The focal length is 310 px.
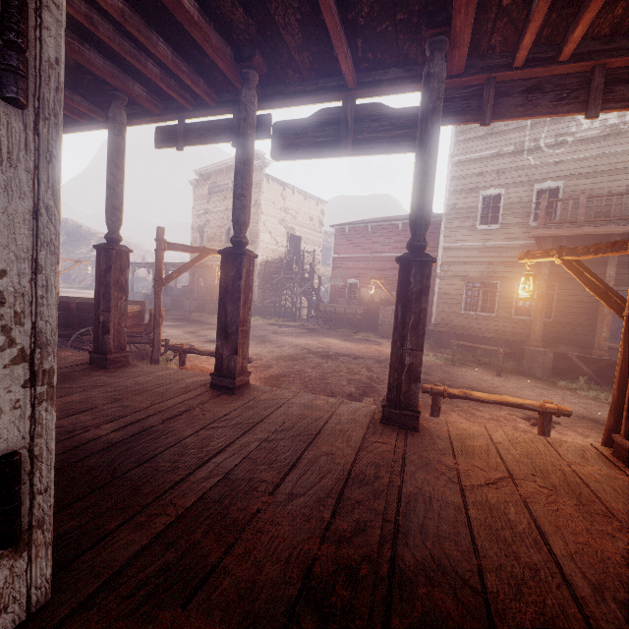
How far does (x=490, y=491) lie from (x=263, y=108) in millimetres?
4817

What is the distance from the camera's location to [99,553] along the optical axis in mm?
1378

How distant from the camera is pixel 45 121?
39.9 inches

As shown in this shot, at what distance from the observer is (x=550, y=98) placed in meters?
3.17

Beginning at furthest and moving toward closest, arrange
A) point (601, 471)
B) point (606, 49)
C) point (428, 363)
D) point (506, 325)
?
point (506, 325) > point (428, 363) > point (606, 49) > point (601, 471)

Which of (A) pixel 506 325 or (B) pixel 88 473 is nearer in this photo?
(B) pixel 88 473

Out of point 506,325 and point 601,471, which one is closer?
point 601,471

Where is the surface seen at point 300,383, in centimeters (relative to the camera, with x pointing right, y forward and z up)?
(-35, 769, -169)

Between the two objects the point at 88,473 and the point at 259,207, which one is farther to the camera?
the point at 259,207

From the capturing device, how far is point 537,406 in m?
4.52

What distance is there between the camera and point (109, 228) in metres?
4.26

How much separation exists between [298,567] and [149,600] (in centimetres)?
60

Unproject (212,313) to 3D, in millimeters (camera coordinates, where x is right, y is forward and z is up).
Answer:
(-7121, 22016, 103)

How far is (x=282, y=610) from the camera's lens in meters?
1.21

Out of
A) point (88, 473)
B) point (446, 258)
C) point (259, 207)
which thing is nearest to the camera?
point (88, 473)

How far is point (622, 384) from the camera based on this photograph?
332 centimetres

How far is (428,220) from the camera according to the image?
9.79 feet

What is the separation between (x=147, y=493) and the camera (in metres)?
1.79

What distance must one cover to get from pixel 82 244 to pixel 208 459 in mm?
68777

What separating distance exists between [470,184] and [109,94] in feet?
47.8

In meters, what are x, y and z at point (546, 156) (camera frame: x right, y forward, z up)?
(9.37, 12.67, 6.36)

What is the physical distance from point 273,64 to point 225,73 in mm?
563

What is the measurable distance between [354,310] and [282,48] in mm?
16309
